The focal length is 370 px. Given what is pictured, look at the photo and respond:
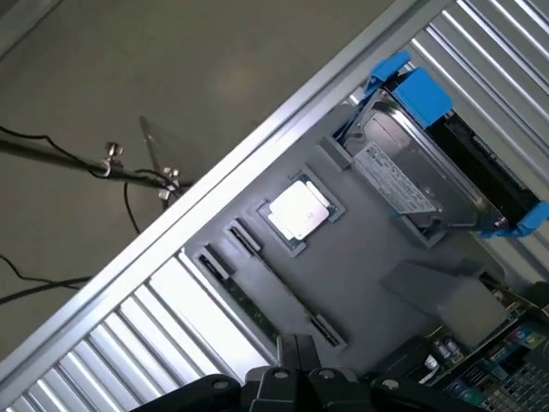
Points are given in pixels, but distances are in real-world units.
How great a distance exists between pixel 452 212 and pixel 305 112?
17.7 cm

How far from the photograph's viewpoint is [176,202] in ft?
1.138

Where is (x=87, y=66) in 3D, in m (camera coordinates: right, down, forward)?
(-0.650, -0.486, 1.249)

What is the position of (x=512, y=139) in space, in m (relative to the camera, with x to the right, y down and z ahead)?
(0.221, -0.062, 0.342)

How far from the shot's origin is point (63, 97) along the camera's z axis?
1.244m

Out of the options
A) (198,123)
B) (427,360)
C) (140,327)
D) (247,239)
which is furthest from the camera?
(198,123)

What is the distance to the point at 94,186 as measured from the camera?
46.93 inches

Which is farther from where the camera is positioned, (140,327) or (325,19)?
(325,19)

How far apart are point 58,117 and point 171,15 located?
525 millimetres

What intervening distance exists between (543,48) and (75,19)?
1.419 m

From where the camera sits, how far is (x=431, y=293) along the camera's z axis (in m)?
0.220

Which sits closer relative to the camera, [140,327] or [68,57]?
[140,327]

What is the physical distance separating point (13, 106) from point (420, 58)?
1.406m

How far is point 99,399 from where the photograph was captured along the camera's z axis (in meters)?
0.339

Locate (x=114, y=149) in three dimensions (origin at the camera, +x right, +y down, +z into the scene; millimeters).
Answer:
(-238, -83, 536)

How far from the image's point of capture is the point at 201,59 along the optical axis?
1233mm

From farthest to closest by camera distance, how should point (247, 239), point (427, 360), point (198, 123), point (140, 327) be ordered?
point (198, 123)
point (140, 327)
point (247, 239)
point (427, 360)

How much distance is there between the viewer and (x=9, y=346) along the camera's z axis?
3.820ft

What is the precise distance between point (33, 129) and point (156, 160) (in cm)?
63.3

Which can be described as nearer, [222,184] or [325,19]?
[222,184]

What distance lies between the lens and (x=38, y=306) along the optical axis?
3.830 feet

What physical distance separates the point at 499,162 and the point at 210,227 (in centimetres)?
23.6

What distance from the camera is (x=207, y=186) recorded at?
1.141 ft
